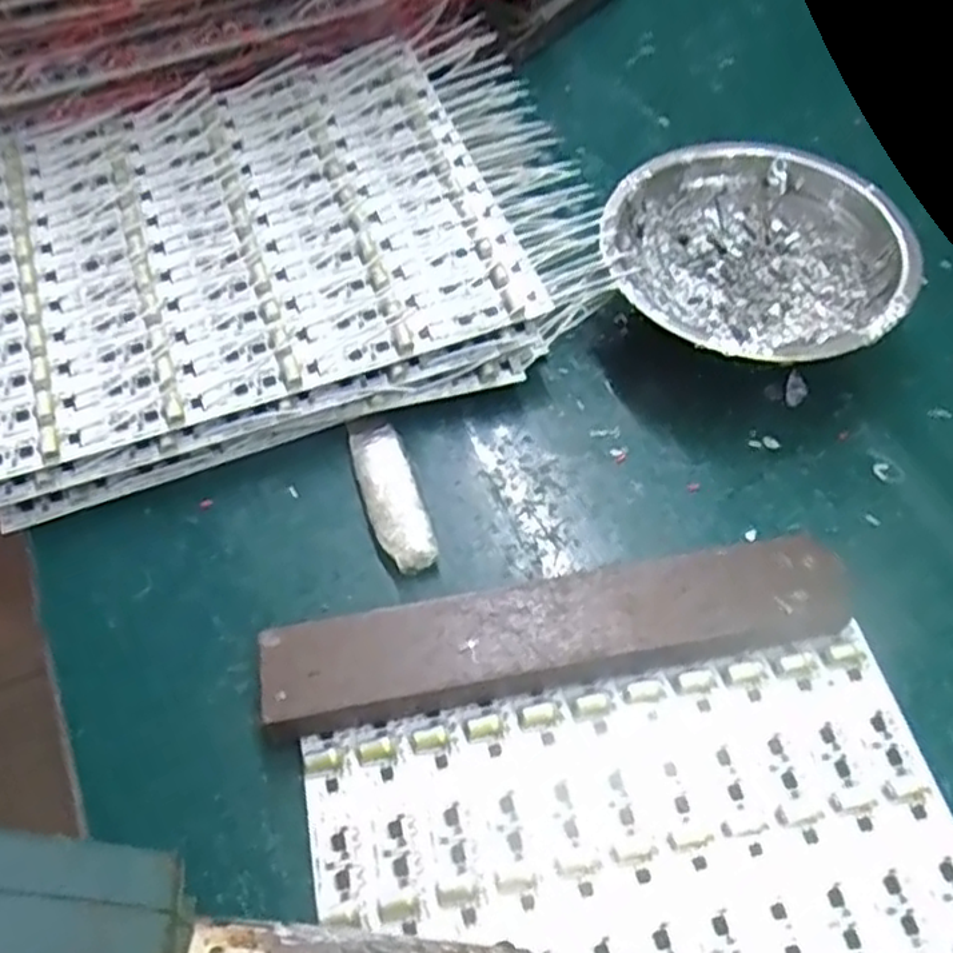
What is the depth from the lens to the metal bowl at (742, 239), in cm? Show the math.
Edge pixels: (601, 253), (921, 253)
Physical size parallel to the image plane ≈ 13.9 cm
Size in the image = 921 - 601 = 320 px
Focal length ≈ 880 px
Distance = focal length · physical size / size in the image = 880 · 13.9 / 320 = 38.2 cm
